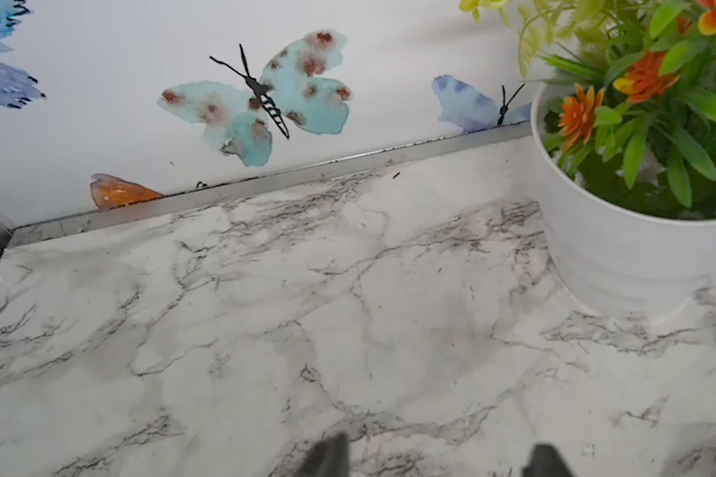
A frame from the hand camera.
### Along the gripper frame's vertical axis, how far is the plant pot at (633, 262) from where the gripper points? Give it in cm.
down by 5.1 cm

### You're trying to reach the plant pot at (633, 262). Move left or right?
right

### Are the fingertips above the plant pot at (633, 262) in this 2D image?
no

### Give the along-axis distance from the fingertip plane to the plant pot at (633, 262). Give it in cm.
around 13.4 cm

